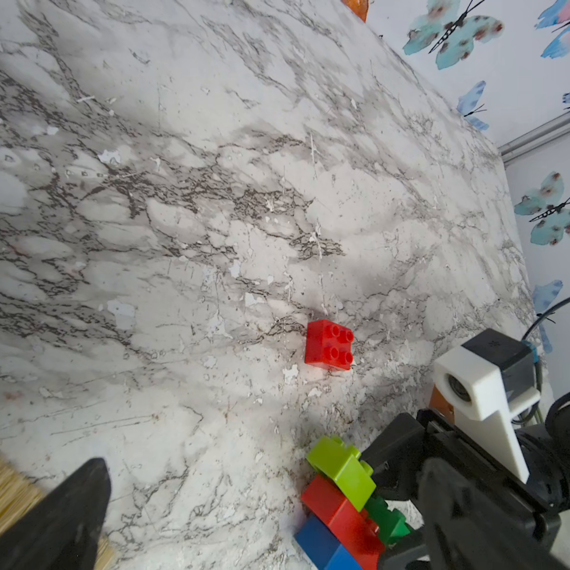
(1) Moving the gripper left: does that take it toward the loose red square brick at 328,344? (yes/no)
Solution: No.
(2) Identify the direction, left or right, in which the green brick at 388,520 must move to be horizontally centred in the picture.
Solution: left
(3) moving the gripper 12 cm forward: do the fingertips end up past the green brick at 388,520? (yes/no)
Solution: Yes.
